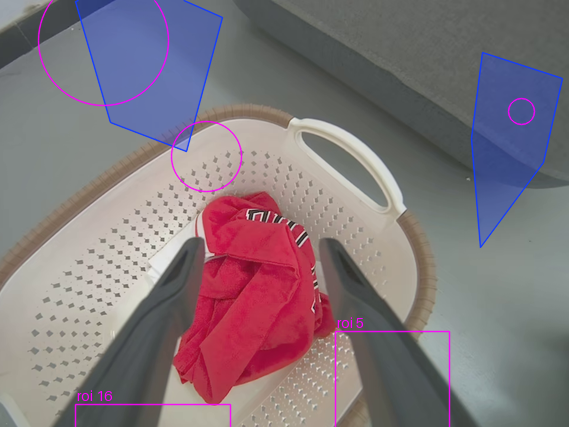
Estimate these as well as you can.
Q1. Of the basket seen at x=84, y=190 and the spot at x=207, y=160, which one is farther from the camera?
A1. the spot at x=207, y=160

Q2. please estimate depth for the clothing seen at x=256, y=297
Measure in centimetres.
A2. 27.0 centimeters

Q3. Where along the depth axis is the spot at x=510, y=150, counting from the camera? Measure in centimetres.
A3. 31.1 centimeters

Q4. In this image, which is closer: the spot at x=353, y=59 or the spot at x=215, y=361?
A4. the spot at x=215, y=361

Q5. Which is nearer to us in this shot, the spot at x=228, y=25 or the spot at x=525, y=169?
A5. the spot at x=525, y=169

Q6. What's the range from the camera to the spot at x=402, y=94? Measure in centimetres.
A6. 35.7 centimeters

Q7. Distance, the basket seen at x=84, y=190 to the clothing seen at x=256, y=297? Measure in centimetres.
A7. 17.1 centimeters

